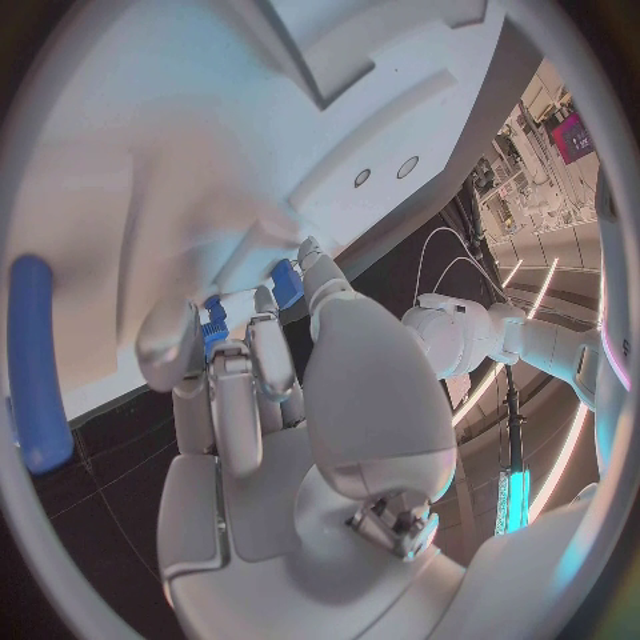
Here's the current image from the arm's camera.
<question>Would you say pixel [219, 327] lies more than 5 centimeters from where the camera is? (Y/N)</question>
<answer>Y</answer>
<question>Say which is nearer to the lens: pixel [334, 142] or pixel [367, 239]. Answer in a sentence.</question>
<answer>Pretty sure it's pixel [334, 142].</answer>
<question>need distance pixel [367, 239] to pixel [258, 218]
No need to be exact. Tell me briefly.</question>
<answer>Just about 23 centimeters.</answer>
